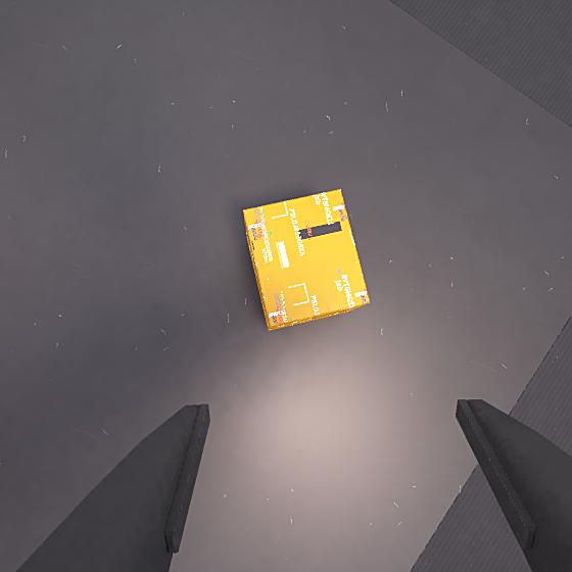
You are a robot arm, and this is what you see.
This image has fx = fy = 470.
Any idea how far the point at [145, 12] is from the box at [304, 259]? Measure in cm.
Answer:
about 28.6 centimeters
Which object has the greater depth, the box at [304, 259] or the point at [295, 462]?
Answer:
the point at [295, 462]
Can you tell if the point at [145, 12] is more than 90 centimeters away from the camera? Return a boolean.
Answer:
false
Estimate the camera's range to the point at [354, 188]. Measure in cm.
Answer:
about 40.4 centimeters
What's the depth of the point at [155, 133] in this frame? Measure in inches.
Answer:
about 15.8 inches
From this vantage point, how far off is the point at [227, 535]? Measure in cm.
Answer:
about 36.2 centimeters
